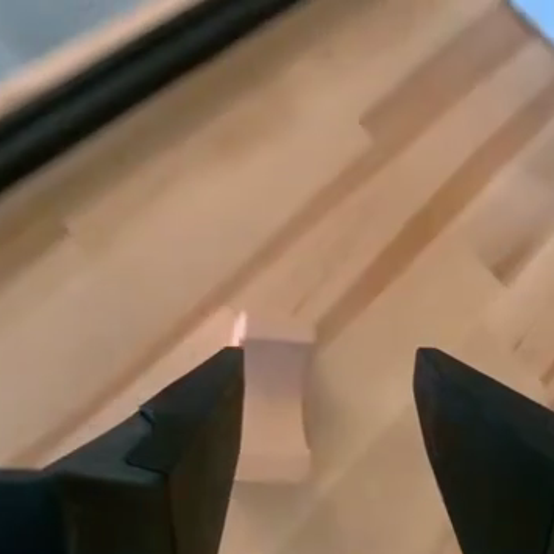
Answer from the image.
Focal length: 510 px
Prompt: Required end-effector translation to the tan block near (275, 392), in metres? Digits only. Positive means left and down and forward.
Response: +0.017, +0.056, +0.083

